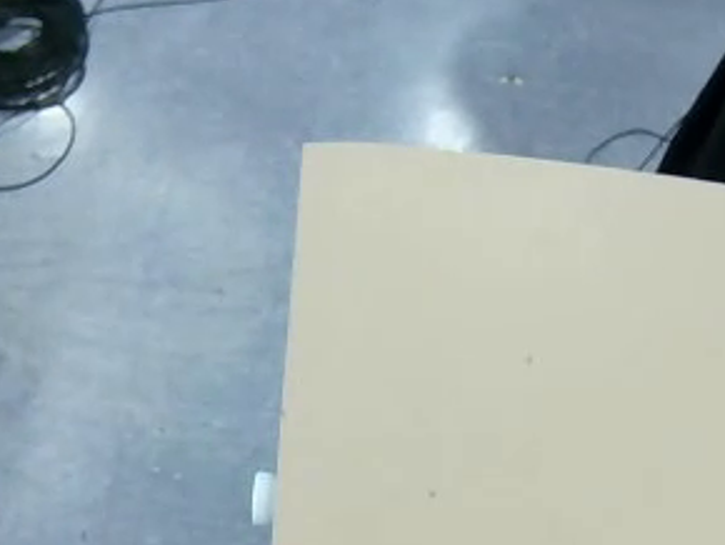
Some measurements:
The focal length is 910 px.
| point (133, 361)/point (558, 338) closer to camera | point (558, 338) |
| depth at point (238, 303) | 1.46 m |
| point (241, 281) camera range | 1.48 m |
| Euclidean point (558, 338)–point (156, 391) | 0.97 m |
